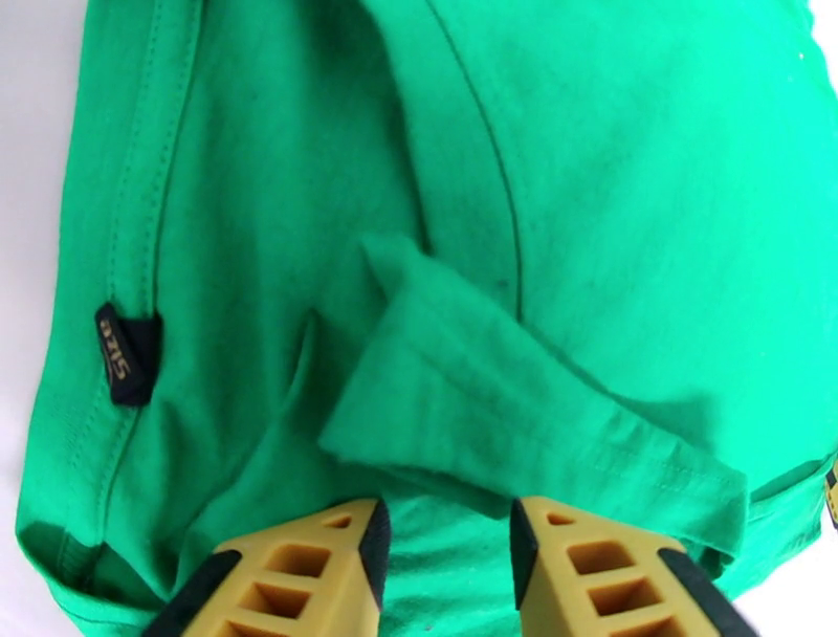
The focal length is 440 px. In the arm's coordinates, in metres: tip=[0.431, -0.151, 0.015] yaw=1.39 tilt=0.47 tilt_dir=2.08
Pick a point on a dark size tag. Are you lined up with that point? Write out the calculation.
Dark size tag: at (124, 354)
Going straight down, the gripper lands at: (426, 505)
Gap right in the image ≈ -0.066 m
Gap up in the image ≈ 0.041 m
Image right, in the arm's axes = (cos(yaw), sin(yaw)) = (cos(1.39), sin(1.39)) = (0.180, 0.984)
Image up, in the arm's axes = (-sin(yaw), cos(yaw)) = (-0.984, 0.180)
Move = gap right × image right + gap up × image up = -0.066 × (0.180, 0.984) + 0.041 × (-0.984, 0.180) = (-0.052, -0.058) m
New position = tip + move = (0.431, -0.151) + (-0.052, -0.058) = (0.379, -0.209) m
Length of the move = √((-0.052)² + (-0.058)²) = 0.078 m
Lined up (within 0.02 m)? 0.078 ≥ 0.02, so no
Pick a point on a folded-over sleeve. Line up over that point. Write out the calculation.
Folded-over sleeve: at (471, 399)
Going straight down, the gripper lands at: (426, 505)
Gap right in the image ≈ 0.013 m
Gap up in the image ≈ 0.026 m
Image right, in the arm's axes = (cos(yaw), sin(yaw)) = (cos(1.39), sin(1.39)) = (0.180, 0.984)
Image up, in the arm's axes = (-sin(yaw), cos(yaw)) = (-0.984, 0.180)
Move = gap right × image right + gap up × image up = 0.013 × (0.180, 0.984) + 0.026 × (-0.984, 0.180) = (-0.023, 0.017) m
New position = tip + move = (0.431, -0.151) + (-0.023, 0.017) = (0.408, -0.134) m
Length of the move = √((-0.023)² + 0.017²) = 0.029 m
Lined up to begin with (within 0.02 m)? 0.029 ≥ 0.02, so no
